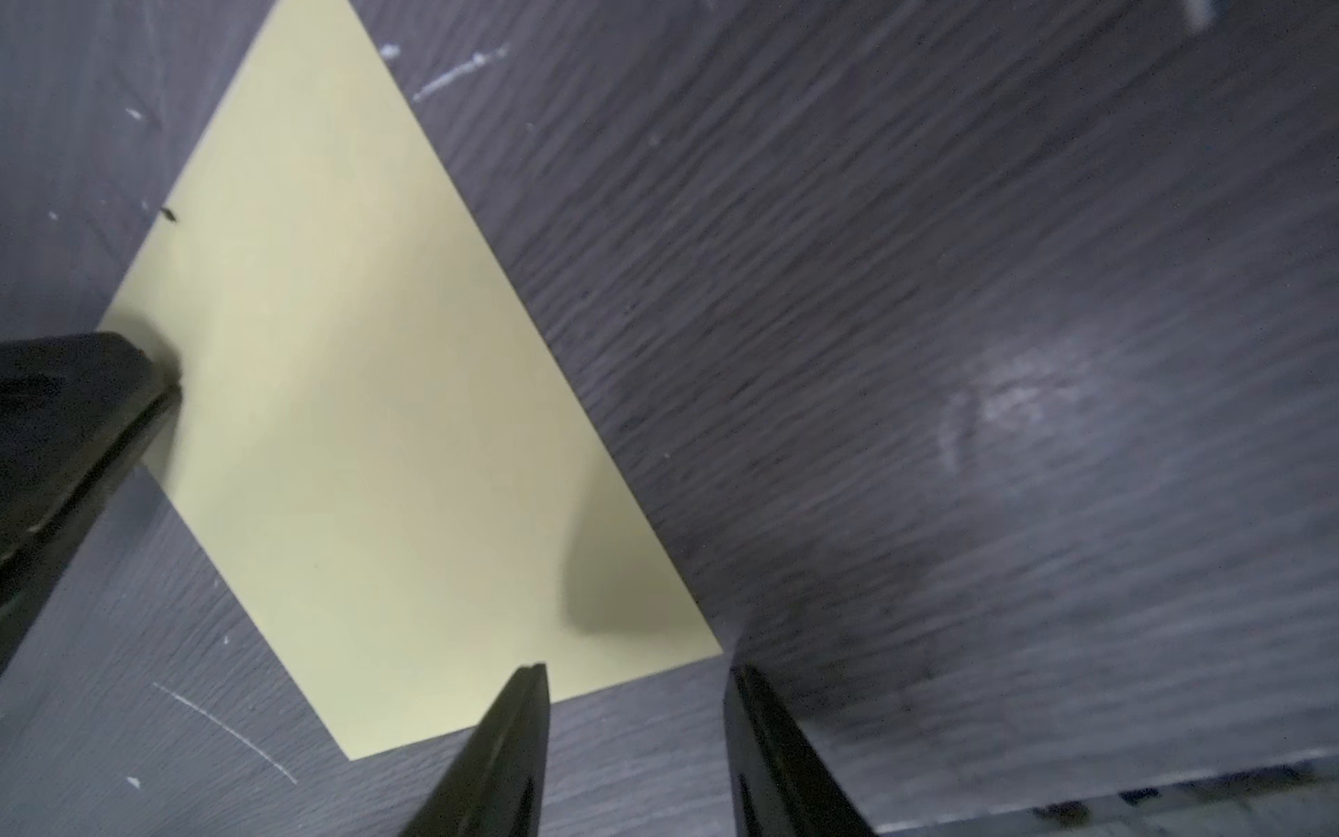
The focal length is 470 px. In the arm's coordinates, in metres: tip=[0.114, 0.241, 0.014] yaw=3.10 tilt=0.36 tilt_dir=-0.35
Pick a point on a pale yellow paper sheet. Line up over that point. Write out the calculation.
Pale yellow paper sheet: pixel (388, 475)
Going straight down, the gripper lands at: (661, 663)
Error right in the image ≈ -0.068 m
Error up in the image ≈ 0.030 m
Image right, in the arm's axes = (cos(yaw), sin(yaw)) = (cos(3.10), sin(3.10)) = (-0.999, 0.042)
Image up, in the arm's axes = (-sin(yaw), cos(yaw)) = (-0.042, -0.999)
Move = error right × image right + error up × image up = -0.068 × (-0.999, 0.042) + 0.030 × (-0.042, -0.999) = (0.067, -0.033) m
Goal = tip + move = (0.114, 0.241) + (0.067, -0.033) = (0.181, 0.208) m
Length of the move = √(0.067² + (-0.033)²) = 0.075 m
Lined up to begin with (within 0.02 m)? 0.075 ≥ 0.02, so no
